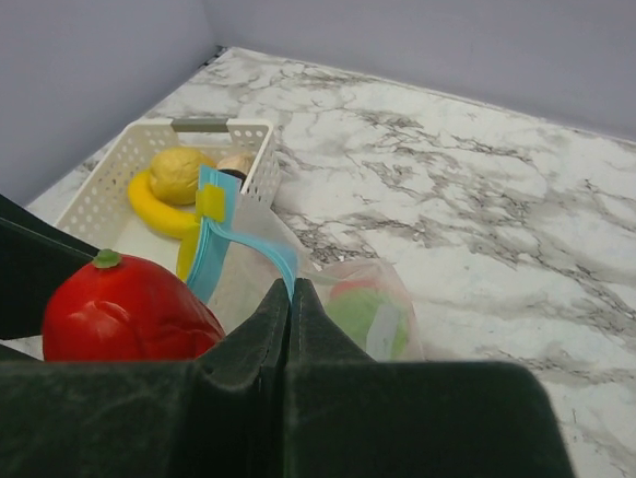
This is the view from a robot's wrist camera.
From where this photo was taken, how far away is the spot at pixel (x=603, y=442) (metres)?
Roughly 0.328 metres from the viewpoint.
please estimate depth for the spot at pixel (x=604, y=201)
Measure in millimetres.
The spot at pixel (x=604, y=201) sits about 459 millimetres away.
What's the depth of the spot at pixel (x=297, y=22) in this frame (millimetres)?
I'd say 691 millimetres.
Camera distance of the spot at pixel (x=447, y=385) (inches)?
The depth is 1.4 inches.
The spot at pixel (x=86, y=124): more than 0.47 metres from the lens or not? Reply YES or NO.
YES.
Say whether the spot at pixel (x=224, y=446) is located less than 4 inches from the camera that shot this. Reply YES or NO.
YES.
